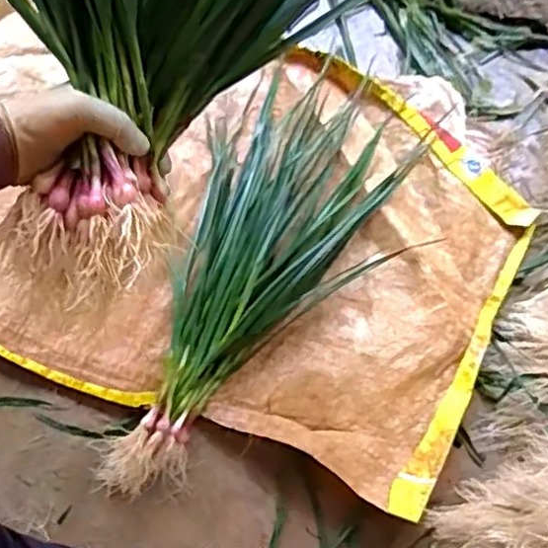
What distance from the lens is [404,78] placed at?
94.0cm

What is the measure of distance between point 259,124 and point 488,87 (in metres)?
0.34

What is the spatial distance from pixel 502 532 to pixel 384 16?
0.76 m

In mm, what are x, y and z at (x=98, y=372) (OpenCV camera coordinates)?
(-222, 125, 750)

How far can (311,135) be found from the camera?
877 millimetres

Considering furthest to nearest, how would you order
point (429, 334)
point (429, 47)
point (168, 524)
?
1. point (429, 47)
2. point (429, 334)
3. point (168, 524)

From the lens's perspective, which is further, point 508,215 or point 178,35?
point 508,215

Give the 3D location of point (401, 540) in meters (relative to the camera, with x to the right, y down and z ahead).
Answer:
(0.153, 0.324, 0.739)

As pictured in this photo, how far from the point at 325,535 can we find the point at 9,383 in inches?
17.10

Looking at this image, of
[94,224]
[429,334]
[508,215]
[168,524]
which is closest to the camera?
[94,224]

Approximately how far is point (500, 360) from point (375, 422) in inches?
7.70

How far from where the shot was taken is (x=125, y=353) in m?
0.76

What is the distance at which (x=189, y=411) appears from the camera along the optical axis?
0.73m

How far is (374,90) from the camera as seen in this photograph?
0.89 m

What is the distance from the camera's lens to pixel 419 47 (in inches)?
38.95

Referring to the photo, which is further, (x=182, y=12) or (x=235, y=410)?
(x=235, y=410)

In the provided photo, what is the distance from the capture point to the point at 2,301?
0.75 meters

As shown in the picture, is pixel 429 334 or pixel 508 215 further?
pixel 508 215

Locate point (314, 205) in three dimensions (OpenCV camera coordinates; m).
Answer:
(0.049, -0.085, 0.837)

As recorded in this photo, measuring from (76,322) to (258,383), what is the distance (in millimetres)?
245

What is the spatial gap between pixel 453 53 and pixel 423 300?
15.92 inches

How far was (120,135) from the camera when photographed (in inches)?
17.25

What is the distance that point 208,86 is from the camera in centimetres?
49.3
